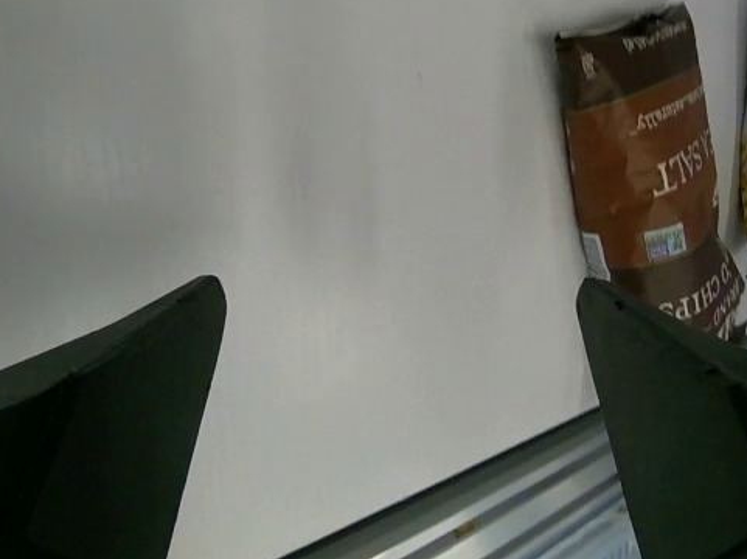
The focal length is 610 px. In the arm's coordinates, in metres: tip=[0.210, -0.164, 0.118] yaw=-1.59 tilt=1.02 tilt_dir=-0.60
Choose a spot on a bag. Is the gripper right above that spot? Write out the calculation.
Bag: at (643, 166)
Going straight down, the gripper lands at: (214, 251)
Error right in the picture ≈ 0.232 m
Error up in the picture ≈ 0.035 m
Picture right, in the arm's axes = (cos(yaw), sin(yaw)) = (cos(-1.59), sin(-1.59)) = (-0.019, -1.000)
Picture up, in the arm's axes = (-sin(yaw), cos(yaw)) = (1.000, -0.019)
Move = error right × picture right + error up × picture up = 0.232 × (-0.019, -1.000) + 0.035 × (1.000, -0.019) = (0.031, -0.233) m
Target = tip + move = (0.210, -0.164) + (0.031, -0.233) = (0.241, -0.397) m
Length of the move = √(0.031² + (-0.233)²) = 0.235 m
Lined up (within 0.02 m)? 0.235 ≥ 0.02, so no
